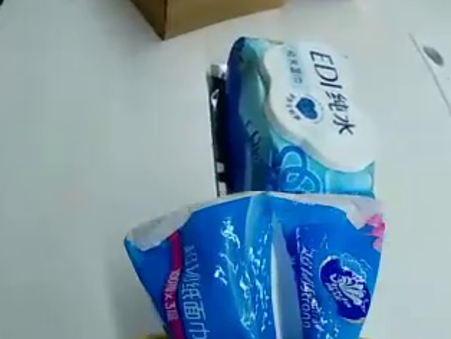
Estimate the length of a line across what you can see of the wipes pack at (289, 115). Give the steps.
Actual size ≈ 9.5 cm
Opposite edges: (226, 114), (366, 117)
Size in the image = sqrt((366 - 226)^2 + (117 - 114)^2) = 140 px
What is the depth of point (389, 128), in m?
0.28
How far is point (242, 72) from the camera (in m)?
0.20
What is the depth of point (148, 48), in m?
0.24
